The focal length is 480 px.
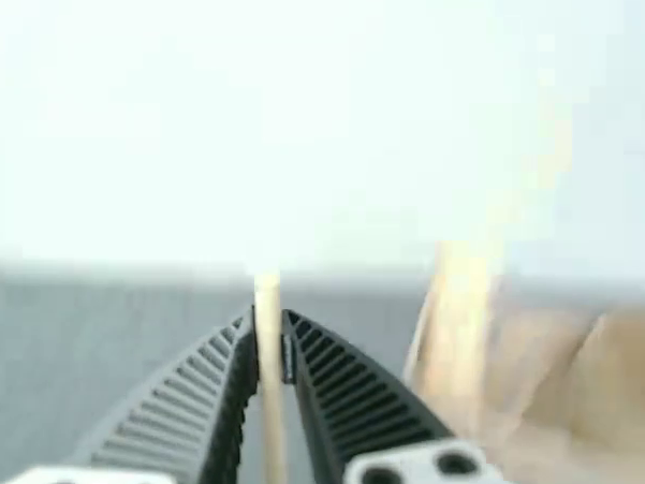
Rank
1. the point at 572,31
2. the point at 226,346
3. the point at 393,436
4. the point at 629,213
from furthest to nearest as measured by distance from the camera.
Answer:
the point at 629,213
the point at 572,31
the point at 226,346
the point at 393,436

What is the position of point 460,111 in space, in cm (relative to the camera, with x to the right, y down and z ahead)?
(10.8, -10.2, 38.3)

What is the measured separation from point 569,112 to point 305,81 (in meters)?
0.207

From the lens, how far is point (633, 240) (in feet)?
1.515

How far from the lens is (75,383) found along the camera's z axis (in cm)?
36.2

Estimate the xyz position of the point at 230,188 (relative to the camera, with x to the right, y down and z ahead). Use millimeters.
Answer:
(-81, -47, 421)

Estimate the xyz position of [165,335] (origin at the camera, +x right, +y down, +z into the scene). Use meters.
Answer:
(-0.130, 0.077, 0.400)

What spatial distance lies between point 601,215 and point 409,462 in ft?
1.459

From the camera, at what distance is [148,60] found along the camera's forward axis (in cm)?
35.3

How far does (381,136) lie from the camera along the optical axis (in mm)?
396

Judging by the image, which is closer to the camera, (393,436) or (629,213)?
(393,436)

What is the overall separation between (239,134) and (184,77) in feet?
0.194

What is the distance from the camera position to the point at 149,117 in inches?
14.99

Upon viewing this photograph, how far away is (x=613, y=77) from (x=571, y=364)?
22.3 cm

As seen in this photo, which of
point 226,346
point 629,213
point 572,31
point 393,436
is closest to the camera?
point 393,436

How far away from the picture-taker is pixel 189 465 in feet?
0.249

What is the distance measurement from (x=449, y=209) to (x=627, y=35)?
0.179 meters

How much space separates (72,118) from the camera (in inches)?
14.98

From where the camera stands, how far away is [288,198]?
42.7 centimetres

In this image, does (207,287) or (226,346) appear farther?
(207,287)

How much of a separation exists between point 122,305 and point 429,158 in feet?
0.962

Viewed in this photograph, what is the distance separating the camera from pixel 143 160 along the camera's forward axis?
404mm

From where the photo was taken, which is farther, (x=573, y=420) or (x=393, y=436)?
(x=573, y=420)
